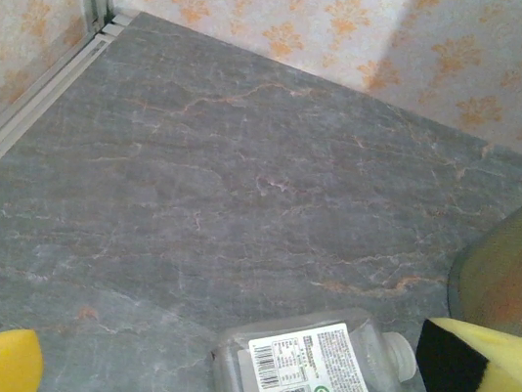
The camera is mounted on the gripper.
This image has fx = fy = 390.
Camera frame question: should the TCP go up or down to point at the white printed label at (309, 376)?
Answer:
down
How far does the arm still need to advance before the fingertips are even with the white printed label at (309, 376)?
Answer:
about 0.135 meters
The white printed label at (309, 376) is on the left or the right of the end effector?
Answer:
right
